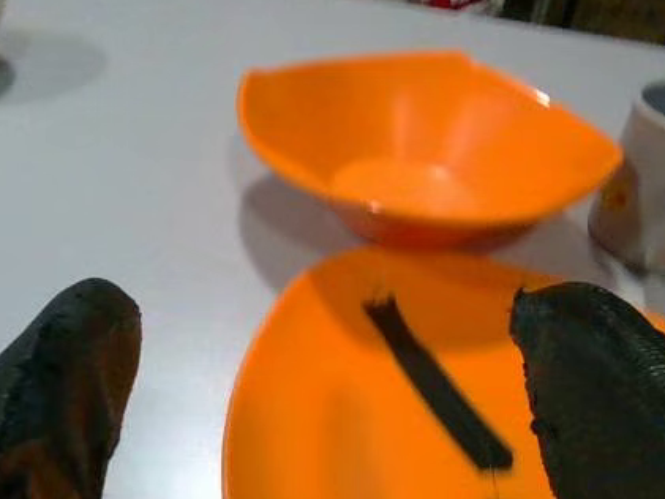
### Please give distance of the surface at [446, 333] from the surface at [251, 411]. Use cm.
Estimated: 9.8 centimeters.

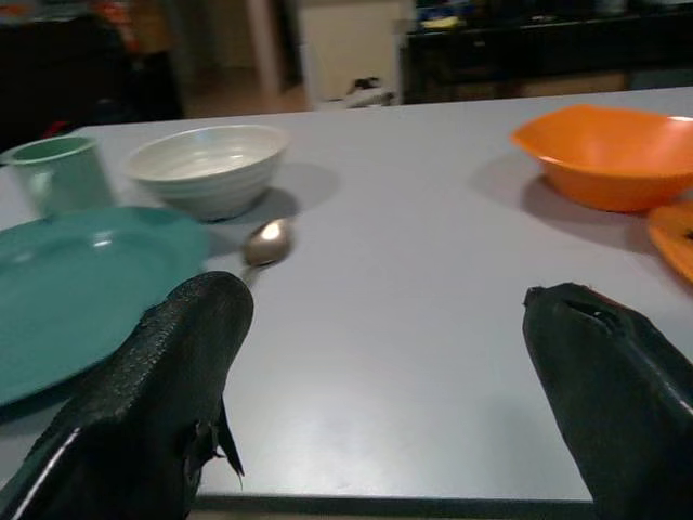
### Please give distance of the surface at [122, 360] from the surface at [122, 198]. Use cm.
Estimated: 49.3 centimeters.

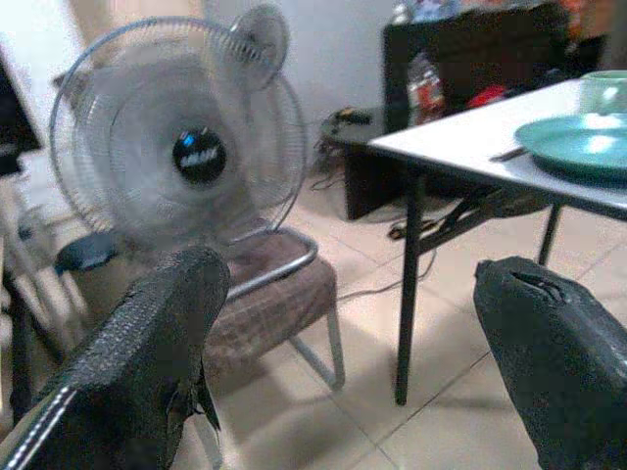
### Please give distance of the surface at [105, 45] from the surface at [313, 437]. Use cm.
Estimated: 88.0 centimeters.

